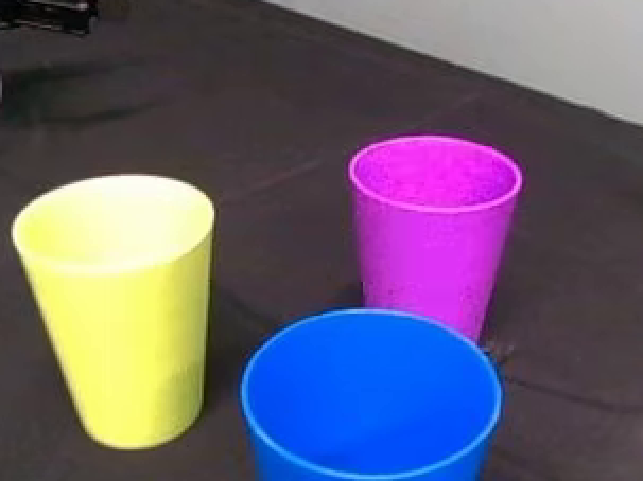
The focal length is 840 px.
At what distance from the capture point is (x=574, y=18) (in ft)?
2.839

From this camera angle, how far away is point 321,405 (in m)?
0.237

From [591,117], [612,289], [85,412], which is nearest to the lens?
[85,412]

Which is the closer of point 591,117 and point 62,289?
point 62,289

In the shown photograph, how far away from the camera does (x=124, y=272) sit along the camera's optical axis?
247 millimetres

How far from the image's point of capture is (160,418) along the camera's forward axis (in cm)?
29.1

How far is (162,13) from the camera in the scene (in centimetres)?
77.3

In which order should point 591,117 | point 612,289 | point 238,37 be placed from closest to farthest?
1. point 612,289
2. point 591,117
3. point 238,37

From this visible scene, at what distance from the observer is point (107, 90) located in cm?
60.5

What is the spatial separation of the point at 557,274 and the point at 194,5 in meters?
0.520

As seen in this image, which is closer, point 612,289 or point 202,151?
point 612,289

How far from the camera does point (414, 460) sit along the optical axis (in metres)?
0.242

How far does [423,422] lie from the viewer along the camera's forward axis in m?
0.235

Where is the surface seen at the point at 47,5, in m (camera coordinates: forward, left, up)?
(0.477, 0.152, 0.131)

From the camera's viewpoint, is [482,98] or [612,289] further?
[482,98]

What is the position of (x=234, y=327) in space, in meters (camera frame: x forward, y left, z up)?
(0.361, 0.037, -0.038)

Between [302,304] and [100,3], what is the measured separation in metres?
0.230

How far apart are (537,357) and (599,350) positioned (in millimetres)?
27

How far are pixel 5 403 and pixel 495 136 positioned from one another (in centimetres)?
34.6

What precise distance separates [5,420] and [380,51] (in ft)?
1.530

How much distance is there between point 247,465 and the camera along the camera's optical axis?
291 mm

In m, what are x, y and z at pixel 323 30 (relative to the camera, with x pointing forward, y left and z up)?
(0.737, -0.003, 0.184)

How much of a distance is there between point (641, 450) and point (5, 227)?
32.1 cm
